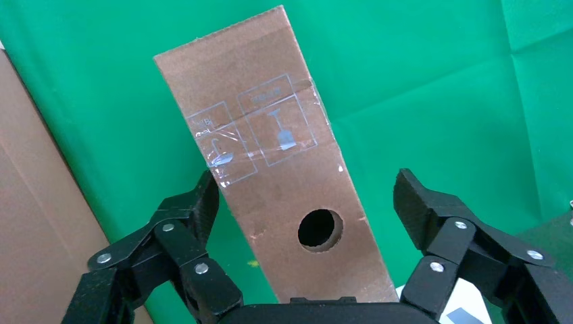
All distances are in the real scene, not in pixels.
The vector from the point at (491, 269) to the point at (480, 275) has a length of 5 millimeters.
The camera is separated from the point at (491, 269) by 100 millimeters.
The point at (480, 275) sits 104 millimeters from the camera.
